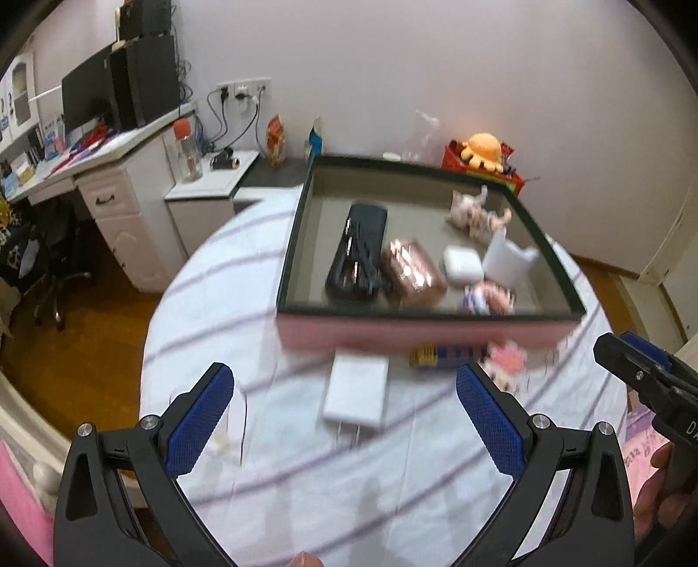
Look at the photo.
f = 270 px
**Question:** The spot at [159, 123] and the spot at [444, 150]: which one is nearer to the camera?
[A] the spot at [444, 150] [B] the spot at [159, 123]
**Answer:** B

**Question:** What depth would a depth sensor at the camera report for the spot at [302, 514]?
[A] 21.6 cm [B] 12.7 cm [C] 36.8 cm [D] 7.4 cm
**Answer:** B

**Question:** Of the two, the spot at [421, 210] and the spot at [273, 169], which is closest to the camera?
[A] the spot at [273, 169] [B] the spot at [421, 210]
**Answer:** B

